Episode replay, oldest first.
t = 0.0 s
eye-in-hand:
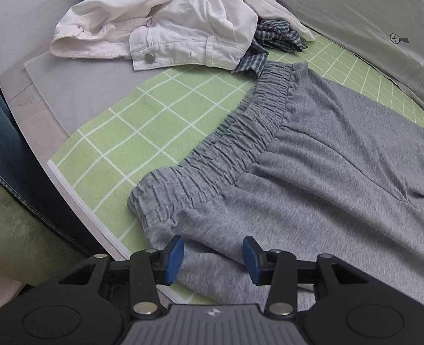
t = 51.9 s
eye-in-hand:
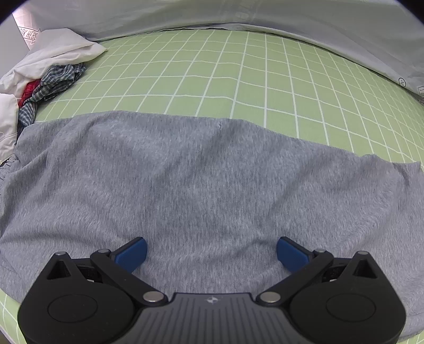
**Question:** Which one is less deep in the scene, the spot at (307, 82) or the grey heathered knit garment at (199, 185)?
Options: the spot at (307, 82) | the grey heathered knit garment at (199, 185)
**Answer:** the grey heathered knit garment at (199, 185)

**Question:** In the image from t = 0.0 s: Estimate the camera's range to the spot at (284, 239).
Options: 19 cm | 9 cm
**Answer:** 19 cm

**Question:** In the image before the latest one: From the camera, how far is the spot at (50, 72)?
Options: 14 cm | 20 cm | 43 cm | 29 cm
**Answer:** 29 cm

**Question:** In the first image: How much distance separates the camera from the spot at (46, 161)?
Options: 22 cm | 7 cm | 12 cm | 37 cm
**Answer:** 22 cm

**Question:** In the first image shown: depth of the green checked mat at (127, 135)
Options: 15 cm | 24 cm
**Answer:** 24 cm

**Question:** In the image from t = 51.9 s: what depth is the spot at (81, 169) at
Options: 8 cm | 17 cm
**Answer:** 17 cm

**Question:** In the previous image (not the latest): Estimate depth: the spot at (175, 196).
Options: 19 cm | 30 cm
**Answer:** 19 cm

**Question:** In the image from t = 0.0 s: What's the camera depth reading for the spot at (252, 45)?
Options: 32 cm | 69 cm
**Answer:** 32 cm

